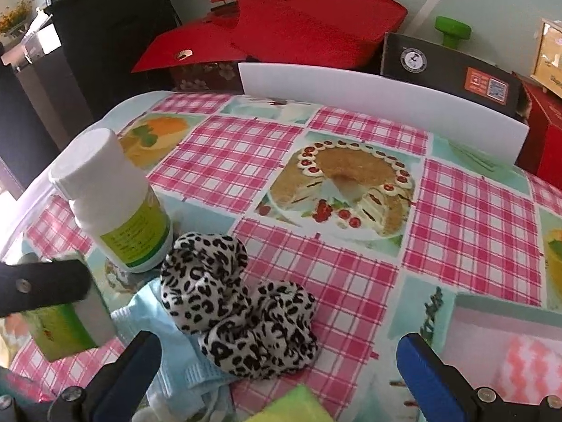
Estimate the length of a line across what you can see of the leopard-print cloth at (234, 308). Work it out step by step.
Real span ≈ 9.4 cm
Edges: (166, 258), (309, 364)
Span in pixels = sqrt((309 - 166)^2 + (364 - 258)^2) = 178 px
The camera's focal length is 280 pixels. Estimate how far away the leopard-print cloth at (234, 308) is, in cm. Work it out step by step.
Depth = focal length * real span / span in pixels = 280 * 9.4 / 178 = 14.8 cm
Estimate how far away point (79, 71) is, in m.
0.41
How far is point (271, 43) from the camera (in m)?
0.32
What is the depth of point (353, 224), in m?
0.20
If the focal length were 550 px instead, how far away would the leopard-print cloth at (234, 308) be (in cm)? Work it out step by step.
Depth = focal length * real span / span in pixels = 550 * 9.4 / 178 = 29.0 cm
